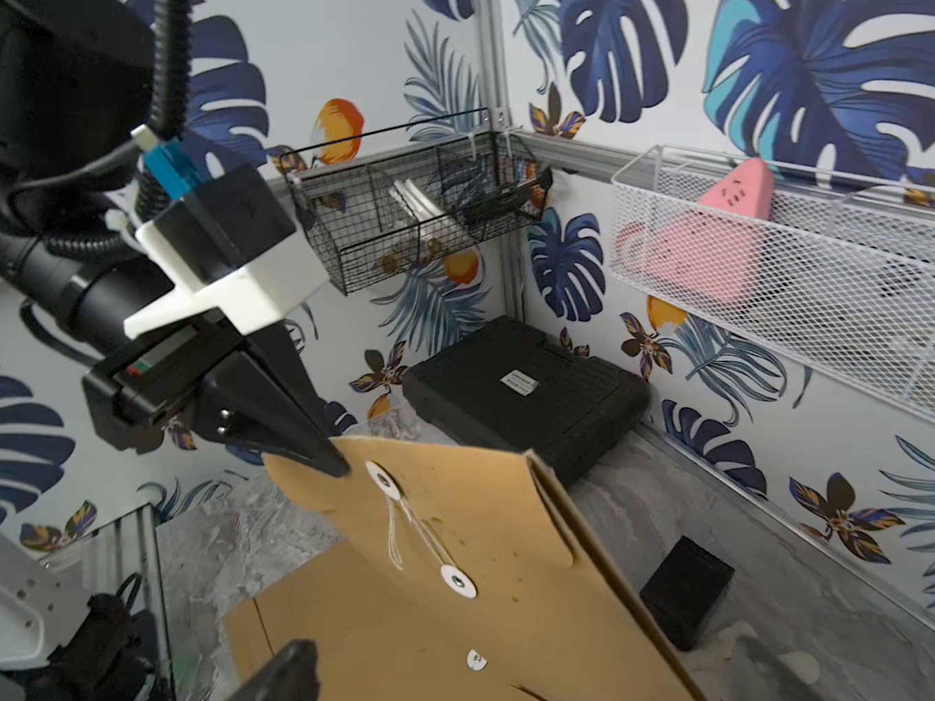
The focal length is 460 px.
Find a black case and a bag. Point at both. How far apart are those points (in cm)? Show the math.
Black case: pixel (529, 399), depth: about 76.5 cm
Bag: pixel (514, 592), depth: about 19.9 cm
Difference across the image: about 8.3 cm
Depth difference = 76.5 - 19.9 = 56.6 cm
Straight-line distance = sqrt(difference across the image^2 + depth difference^2) = sqrt(8.3^2 + 56.6^2) = 57.2 cm
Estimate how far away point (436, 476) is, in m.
0.18
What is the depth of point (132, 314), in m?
0.22
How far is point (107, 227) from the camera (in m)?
0.22
